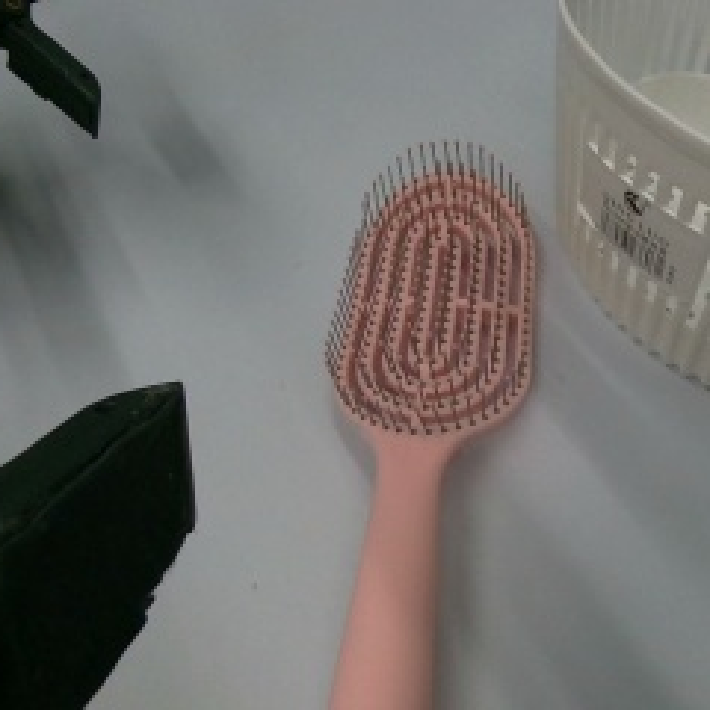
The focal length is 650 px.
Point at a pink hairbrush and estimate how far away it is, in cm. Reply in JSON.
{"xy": [430, 347], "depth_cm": 23.2}
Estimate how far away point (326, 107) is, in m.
0.331
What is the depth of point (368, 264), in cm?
26.1
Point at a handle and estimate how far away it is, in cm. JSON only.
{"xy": [386, 661], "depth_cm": 16.7}
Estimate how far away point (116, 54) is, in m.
0.378
